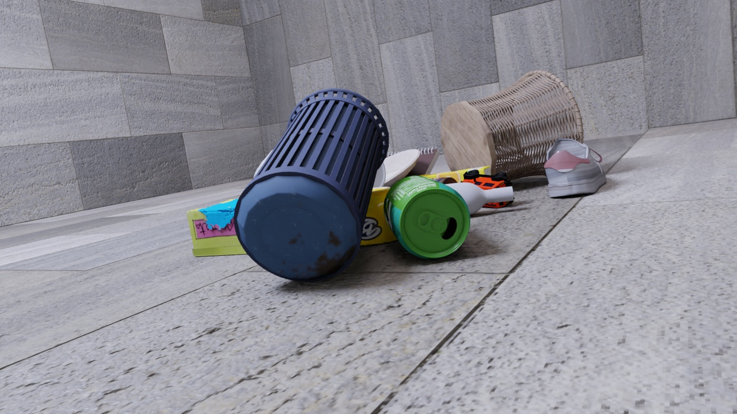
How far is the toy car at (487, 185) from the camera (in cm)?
87.1
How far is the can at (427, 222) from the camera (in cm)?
61.4
